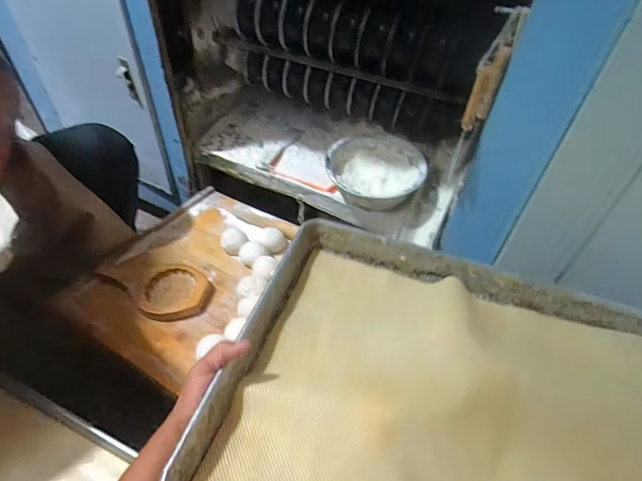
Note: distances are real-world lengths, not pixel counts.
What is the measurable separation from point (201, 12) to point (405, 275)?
0.709 metres

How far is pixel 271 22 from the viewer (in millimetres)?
746

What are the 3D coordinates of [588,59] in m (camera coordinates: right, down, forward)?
(0.329, -0.222, 0.457)

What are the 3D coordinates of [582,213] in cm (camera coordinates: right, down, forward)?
(37.7, -3.9, 53.8)

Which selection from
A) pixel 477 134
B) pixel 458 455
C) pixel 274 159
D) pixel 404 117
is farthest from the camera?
pixel 274 159

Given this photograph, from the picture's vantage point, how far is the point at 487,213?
652 mm

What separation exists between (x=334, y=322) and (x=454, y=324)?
0.155 metres

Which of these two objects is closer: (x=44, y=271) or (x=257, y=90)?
(x=44, y=271)

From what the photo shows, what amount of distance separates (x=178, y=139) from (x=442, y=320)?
0.732 m

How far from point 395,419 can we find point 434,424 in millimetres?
42

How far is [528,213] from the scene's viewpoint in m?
0.599

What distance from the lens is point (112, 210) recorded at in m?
0.740

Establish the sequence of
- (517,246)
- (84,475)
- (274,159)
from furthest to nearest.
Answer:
1. (274,159)
2. (517,246)
3. (84,475)

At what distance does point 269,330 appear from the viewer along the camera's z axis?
1.545ft

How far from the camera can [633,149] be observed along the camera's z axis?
468 mm

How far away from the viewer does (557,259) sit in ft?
1.933

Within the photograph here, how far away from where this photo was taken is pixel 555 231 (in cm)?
57.2

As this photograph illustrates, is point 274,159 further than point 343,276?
Yes

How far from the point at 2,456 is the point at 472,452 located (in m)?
0.579

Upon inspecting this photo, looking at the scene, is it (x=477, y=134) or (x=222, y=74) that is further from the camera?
(x=222, y=74)

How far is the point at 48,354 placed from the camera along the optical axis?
781 mm

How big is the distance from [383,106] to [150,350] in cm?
67.3

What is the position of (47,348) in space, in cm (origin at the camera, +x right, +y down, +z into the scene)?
(-57.3, 22.6, 77.9)
